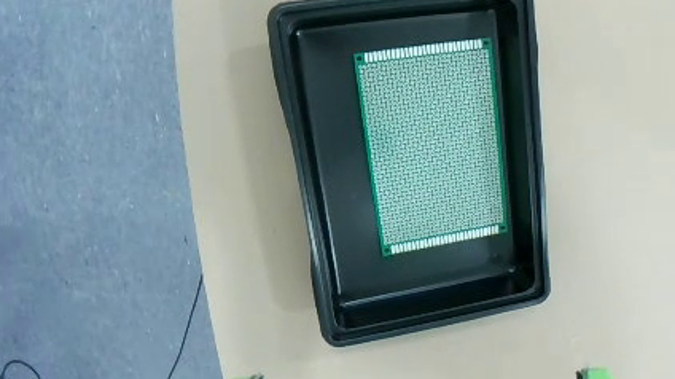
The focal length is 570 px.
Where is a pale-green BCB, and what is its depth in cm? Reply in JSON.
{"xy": [433, 148], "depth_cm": 33.0}
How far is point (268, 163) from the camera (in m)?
0.312
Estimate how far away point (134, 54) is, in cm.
103.8
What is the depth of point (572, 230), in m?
0.371
